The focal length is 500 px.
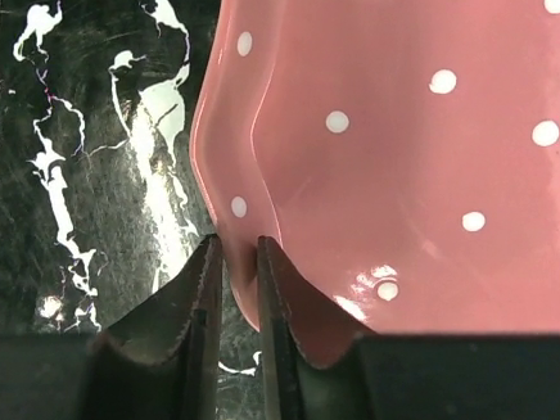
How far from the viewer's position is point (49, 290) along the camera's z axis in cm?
18.4

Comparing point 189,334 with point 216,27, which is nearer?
point 189,334

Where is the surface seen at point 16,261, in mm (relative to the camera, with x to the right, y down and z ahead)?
(-98, 19, 182)

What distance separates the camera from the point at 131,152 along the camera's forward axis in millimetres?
163

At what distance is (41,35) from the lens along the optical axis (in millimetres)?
153

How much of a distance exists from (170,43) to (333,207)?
0.233 ft

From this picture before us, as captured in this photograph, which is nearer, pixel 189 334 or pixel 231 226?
pixel 189 334

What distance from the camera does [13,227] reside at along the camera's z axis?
0.581 feet

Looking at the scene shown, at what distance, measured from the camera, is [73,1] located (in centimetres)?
14.9

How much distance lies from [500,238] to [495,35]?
59 millimetres

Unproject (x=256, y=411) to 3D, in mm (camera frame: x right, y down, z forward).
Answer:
(-9, 76, 194)

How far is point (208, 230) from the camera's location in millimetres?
170

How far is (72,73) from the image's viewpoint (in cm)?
15.6

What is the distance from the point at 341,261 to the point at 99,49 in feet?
0.332

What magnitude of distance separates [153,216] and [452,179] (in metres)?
0.097

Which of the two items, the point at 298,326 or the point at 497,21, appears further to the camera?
the point at 497,21

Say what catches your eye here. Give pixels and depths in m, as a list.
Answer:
- pink white-dotted plate (446, 87): 0.143 m

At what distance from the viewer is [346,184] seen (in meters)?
0.152
